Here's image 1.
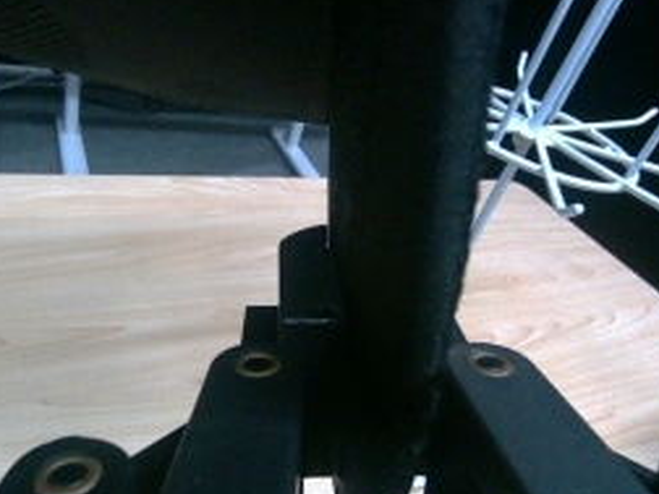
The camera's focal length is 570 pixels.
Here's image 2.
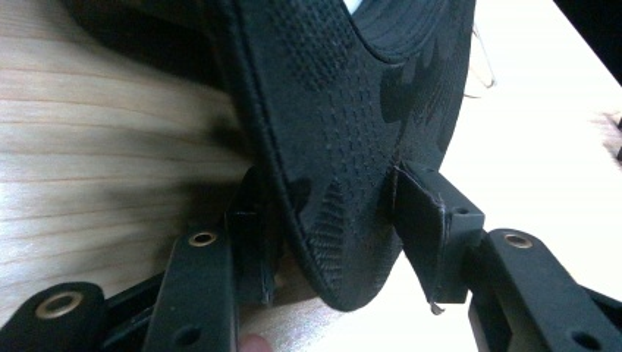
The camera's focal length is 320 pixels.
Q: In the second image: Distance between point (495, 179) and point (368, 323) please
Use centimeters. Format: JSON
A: {"result_cm": 12.8}
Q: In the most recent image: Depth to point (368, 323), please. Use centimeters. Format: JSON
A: {"result_cm": 10.9}
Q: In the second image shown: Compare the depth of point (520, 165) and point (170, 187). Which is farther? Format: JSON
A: {"result": "point (520, 165)"}
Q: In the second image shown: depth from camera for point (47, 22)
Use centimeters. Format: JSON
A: {"result_cm": 10.5}
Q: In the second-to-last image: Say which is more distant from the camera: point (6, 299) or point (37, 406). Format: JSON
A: {"result": "point (6, 299)"}
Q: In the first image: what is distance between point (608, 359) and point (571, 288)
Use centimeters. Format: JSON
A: {"result_cm": 9.8}
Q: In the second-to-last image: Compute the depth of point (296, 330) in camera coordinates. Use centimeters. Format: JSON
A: {"result_cm": 7.6}
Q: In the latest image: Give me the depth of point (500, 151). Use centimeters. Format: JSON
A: {"result_cm": 20.6}
